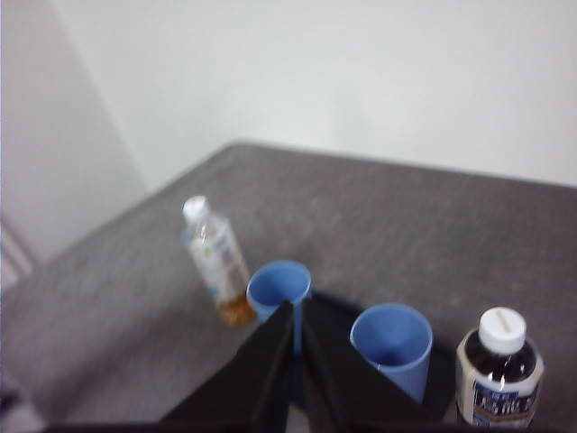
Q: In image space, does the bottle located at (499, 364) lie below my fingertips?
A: Yes.
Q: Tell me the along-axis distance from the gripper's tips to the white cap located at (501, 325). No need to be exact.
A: I'd say 6 inches.
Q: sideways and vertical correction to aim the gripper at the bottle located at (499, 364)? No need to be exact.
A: Slide 6 inches right and 6 inches down.
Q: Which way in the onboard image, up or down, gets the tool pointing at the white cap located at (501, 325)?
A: Head down to aim at the white cap located at (501, 325).
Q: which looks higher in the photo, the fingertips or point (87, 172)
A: In the photo, point (87, 172) appears higher than the fingertips.
